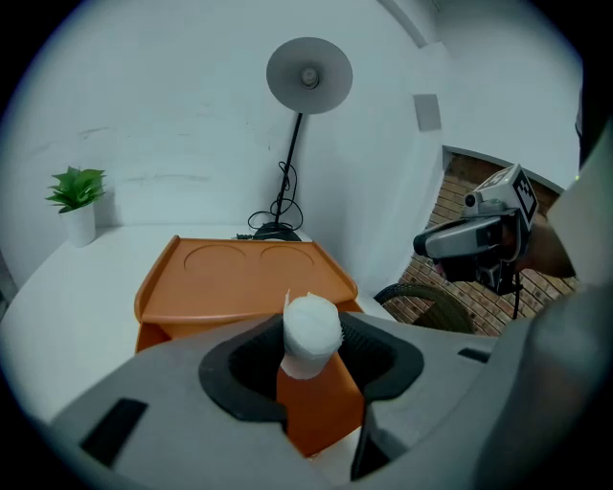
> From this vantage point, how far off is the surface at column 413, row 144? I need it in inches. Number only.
26.3
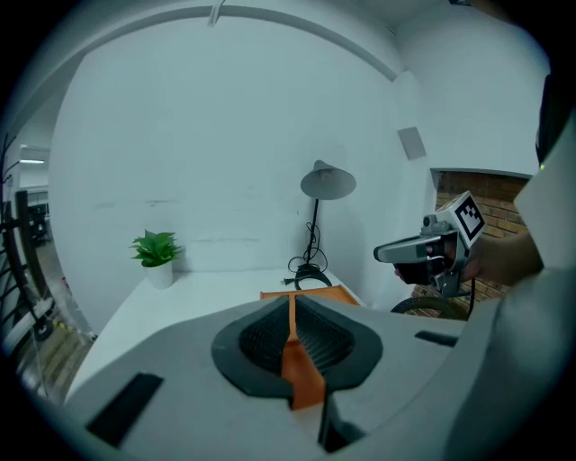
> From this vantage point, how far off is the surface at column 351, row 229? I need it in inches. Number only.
27.1
